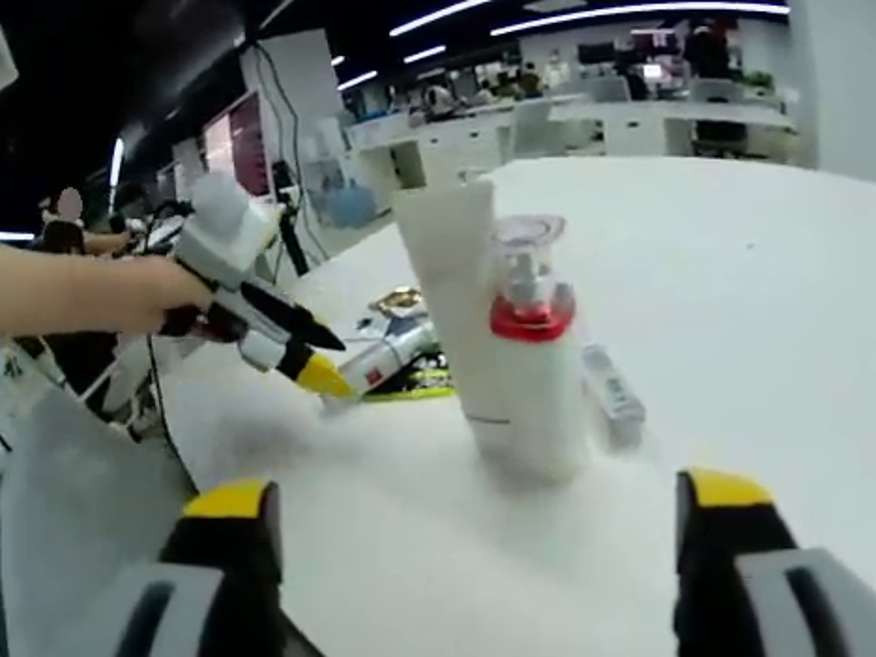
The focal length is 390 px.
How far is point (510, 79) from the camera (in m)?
4.800
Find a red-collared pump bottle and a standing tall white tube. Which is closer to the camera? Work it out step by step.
Red-collared pump bottle: pixel (530, 362), depth: about 18.6 cm
Standing tall white tube: pixel (453, 300), depth: about 21.8 cm
Comparison: 18.6 < 21.8
Closer to the camera: red-collared pump bottle
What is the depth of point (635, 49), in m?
3.744
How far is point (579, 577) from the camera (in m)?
0.174
